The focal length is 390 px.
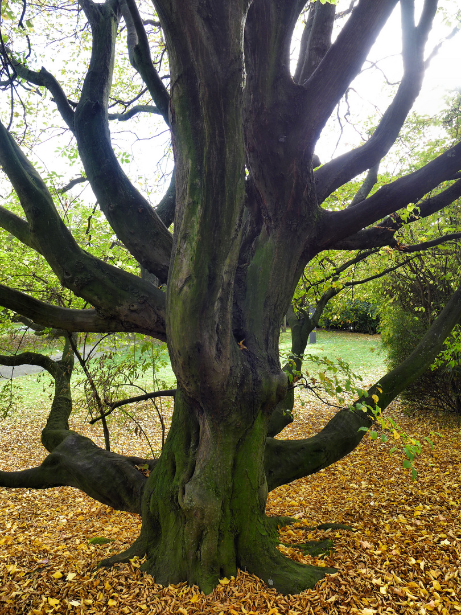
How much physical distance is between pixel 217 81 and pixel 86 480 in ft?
10.4

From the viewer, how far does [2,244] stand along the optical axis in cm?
859

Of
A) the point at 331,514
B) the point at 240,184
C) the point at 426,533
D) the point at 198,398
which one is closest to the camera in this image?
the point at 240,184

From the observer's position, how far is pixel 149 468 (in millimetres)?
3508

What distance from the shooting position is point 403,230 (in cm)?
676

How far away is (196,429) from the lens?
9.71 ft

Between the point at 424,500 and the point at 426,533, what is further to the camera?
the point at 424,500

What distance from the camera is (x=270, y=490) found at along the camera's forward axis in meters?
3.47

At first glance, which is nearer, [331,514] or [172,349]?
[172,349]

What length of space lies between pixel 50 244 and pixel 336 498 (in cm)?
438

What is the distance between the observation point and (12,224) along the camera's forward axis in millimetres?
3160

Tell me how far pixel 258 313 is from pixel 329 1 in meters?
3.10

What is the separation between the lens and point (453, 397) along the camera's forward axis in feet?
26.7

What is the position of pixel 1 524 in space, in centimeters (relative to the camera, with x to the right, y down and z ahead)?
(-280, 266, 481)

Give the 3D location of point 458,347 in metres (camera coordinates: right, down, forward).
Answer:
(3.41, 0.60, 5.86)

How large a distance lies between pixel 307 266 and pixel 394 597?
6343mm

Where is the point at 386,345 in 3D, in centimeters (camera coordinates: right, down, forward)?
(399, 98, 1002)

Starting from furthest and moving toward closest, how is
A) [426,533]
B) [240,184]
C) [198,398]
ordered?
1. [426,533]
2. [198,398]
3. [240,184]

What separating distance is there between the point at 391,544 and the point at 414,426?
18.0ft

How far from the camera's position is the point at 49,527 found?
4562 millimetres

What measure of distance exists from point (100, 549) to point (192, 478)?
56.3 inches

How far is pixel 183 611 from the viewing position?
235 centimetres
